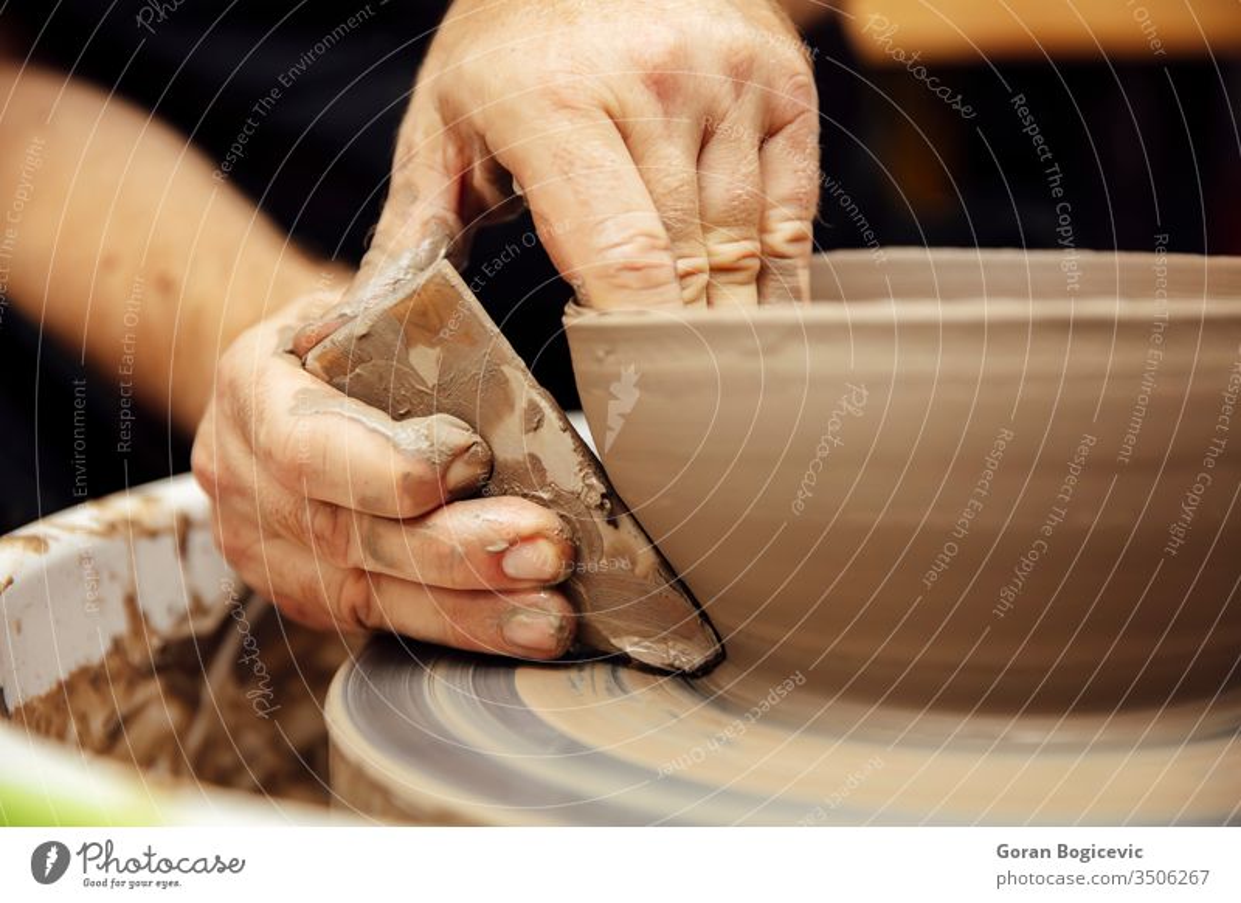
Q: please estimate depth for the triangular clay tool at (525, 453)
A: 38.1 cm
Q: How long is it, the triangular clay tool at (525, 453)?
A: 12.0 cm
